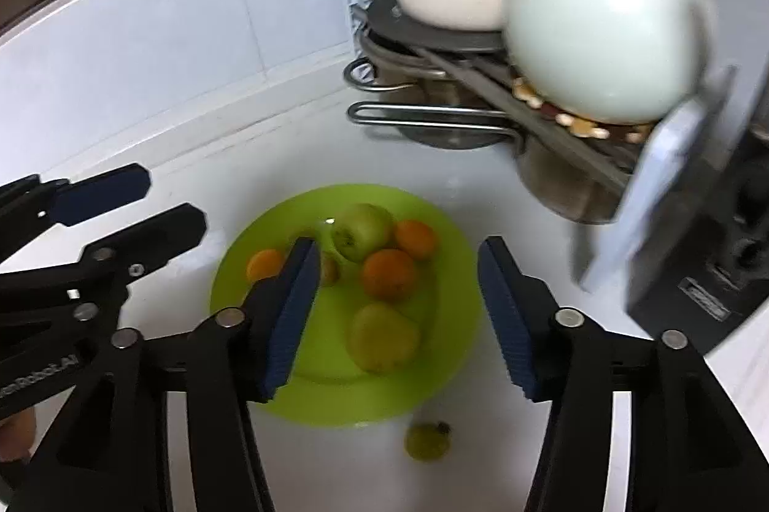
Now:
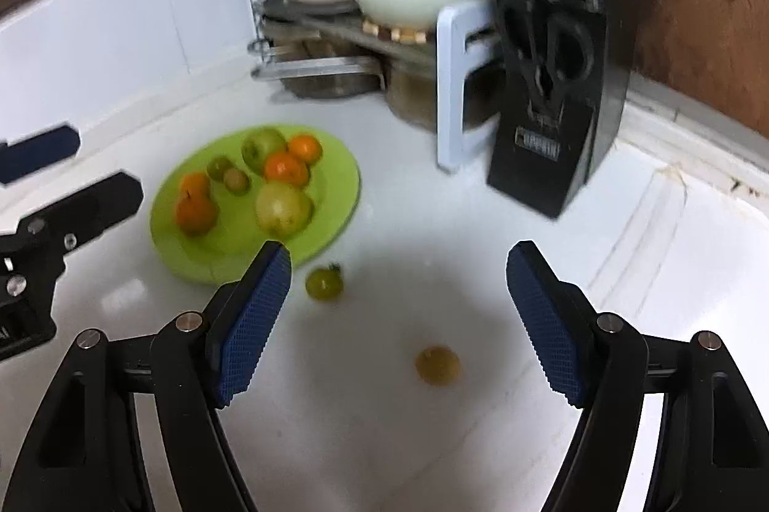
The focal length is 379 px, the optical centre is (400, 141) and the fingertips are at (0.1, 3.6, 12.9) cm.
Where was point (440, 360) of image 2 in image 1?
out of view
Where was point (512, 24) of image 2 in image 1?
[753, 189]
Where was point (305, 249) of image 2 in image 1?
[407, 396]
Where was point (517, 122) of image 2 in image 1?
[690, 272]
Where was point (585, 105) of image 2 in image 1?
out of view
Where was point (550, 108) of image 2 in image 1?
[738, 273]
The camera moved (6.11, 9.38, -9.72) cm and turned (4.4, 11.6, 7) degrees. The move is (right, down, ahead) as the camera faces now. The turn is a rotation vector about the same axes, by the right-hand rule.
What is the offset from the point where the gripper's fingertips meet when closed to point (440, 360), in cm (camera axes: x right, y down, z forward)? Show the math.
In image 1: out of view, so can't triangulate
Depth ≈ 20.2 cm
Right of the camera ≈ 2.5 cm
Down from the camera ≈ 13.3 cm
Offset = (right, down, depth) - fingertips = (2.5, 13.3, 20.2) - (0.1, 3.6, 12.9) = (2.4, 9.7, 7.3) cm
Between the fingers? no
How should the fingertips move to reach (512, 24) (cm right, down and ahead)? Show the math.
In image 1: (753, 189)
Lens distortion: significant, but it mostly cancels in the depth
Corrected for the turn = (753, 189) rotated by (-4.4, -11.6, -7) degrees = (637, 176)
Disparity in y = 176 - 24 = 152 px
Pixels from centre = 176 - 141 = 35 px
Depth = (focal length * move down - pixels from centre * move ahead) / disparity = (379 * 9.38 - 35 * (-9.72)) / 152 = (3555.02 - (-340.2)) / 152 = 3895.22 / 152 = 25.6 cm
Right of the camera ≈ 8.1 cm
Down from the camera ≈ -8.5 cm
Offset = (right, down, depth) - fingertips = (8.1, -8.5, 25.6) - (0.1, 3.6, 12.9) = (8.0, -12.1, 12.7) cm
Between the fingers? no
